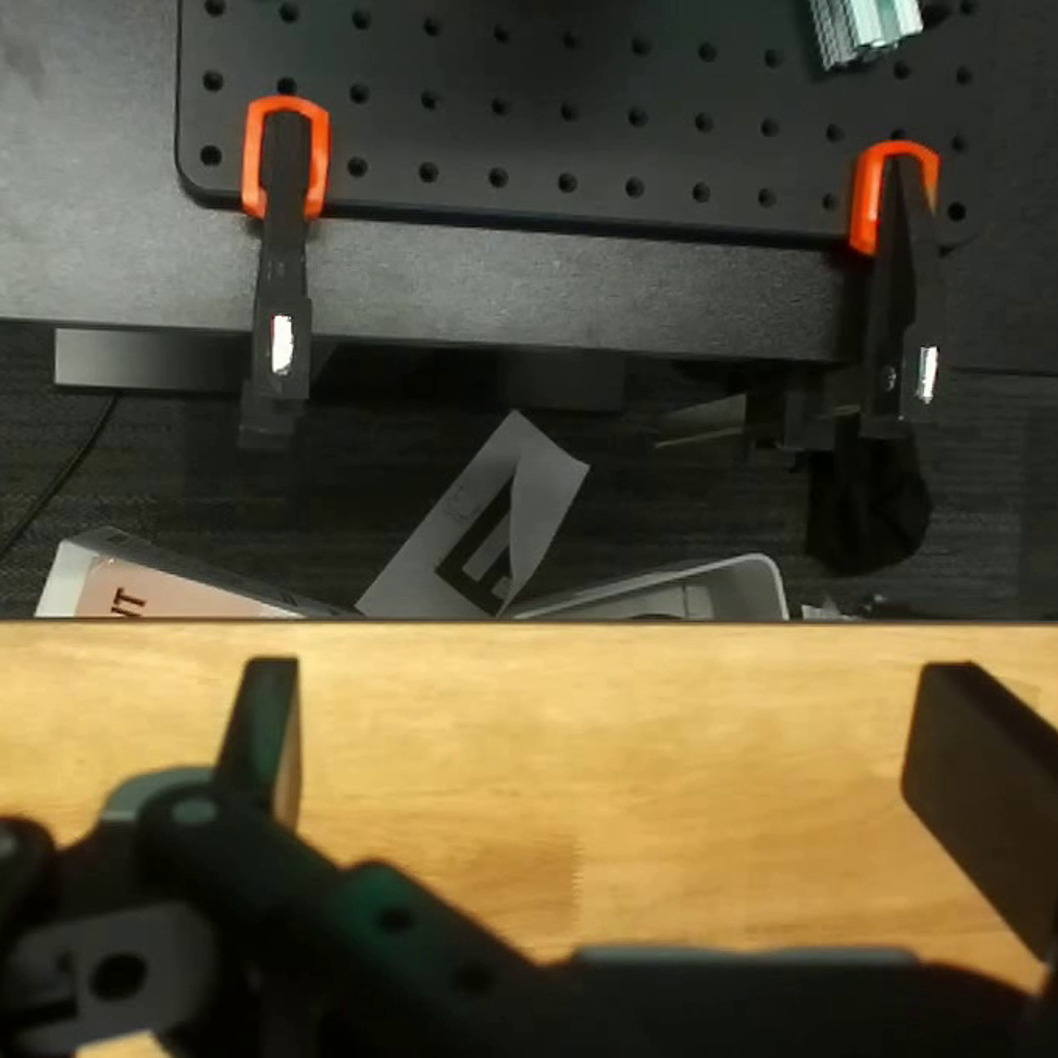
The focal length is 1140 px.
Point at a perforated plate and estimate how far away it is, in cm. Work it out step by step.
Location: (567, 114)
Endpoints: (178, 122), (988, 122)
Apparent size = 988 - 178 = 810 px
Real size ≈ 35.9 cm
Depth = focal length · real size / apparent size = 1140 · 35.9 / 810 = 50.5 cm
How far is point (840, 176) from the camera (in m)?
0.503
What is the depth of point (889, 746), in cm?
53.2
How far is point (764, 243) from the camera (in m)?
0.509
